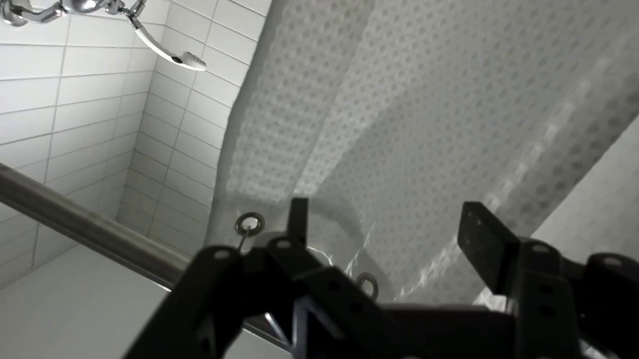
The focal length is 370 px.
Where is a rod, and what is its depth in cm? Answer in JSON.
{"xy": [95, 228], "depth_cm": 27.6}
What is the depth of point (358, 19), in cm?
20.1
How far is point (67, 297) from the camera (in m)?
1.08
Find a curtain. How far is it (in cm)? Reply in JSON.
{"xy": [424, 125], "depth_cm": 22.7}
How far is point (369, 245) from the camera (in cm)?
24.8
